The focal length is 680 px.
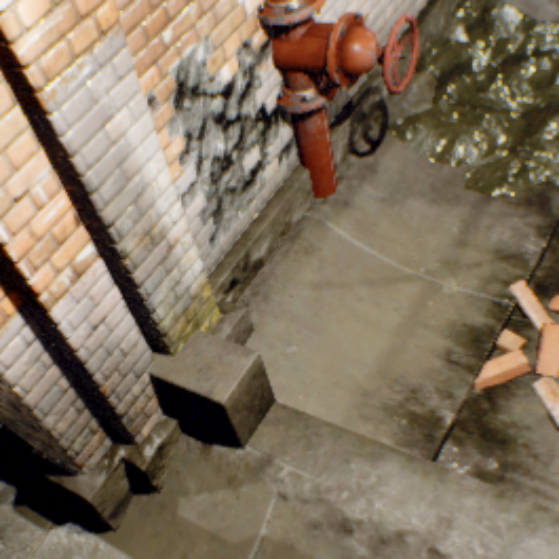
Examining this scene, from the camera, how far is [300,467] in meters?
3.41

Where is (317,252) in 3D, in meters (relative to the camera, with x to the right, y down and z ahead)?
(0.22, -0.14, 4.36)

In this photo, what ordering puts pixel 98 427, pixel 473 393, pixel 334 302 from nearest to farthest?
pixel 98 427 → pixel 473 393 → pixel 334 302

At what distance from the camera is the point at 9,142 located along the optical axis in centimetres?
249

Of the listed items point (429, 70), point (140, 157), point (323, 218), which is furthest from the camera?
point (429, 70)

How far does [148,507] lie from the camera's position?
364 cm

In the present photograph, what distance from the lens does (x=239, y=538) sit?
3375mm

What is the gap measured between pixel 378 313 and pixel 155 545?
6.26 ft

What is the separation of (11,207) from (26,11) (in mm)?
670

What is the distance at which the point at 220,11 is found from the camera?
3517 mm

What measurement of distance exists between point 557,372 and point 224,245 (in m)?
2.00

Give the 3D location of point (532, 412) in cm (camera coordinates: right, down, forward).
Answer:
(136, 75, 372)

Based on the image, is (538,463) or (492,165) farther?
(492,165)

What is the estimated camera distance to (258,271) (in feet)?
13.8

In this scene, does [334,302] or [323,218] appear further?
[323,218]

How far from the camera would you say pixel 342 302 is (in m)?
4.20

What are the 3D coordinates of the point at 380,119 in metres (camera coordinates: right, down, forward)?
(0.68, -1.07, 5.06)

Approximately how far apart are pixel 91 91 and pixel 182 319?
128cm

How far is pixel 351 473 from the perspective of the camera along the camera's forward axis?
3336 mm

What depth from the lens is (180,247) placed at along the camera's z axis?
3.35 m

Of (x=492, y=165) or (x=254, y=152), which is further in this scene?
(x=492, y=165)

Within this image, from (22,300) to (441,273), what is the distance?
2596 millimetres

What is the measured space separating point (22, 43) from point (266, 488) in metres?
2.30
